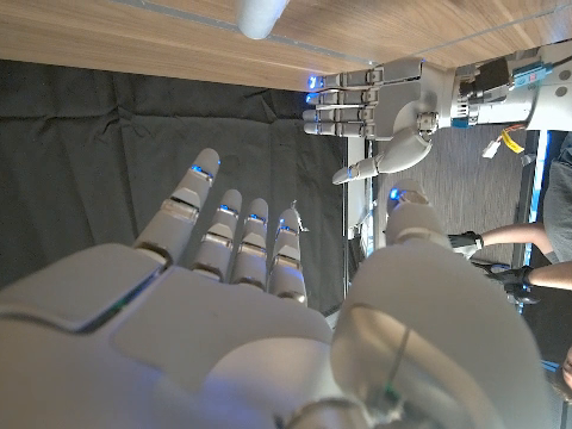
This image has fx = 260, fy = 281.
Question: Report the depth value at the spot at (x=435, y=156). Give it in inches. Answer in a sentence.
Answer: From the viewpoint of this photo, the spot at (x=435, y=156) is 77.5 inches away.

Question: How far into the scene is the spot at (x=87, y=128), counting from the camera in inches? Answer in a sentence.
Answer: Along the camera's viewing axis, the spot at (x=87, y=128) is 22.9 inches out.

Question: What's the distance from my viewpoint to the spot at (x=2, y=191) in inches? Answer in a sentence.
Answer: In camera coordinates, the spot at (x=2, y=191) has a depth of 20.8 inches.

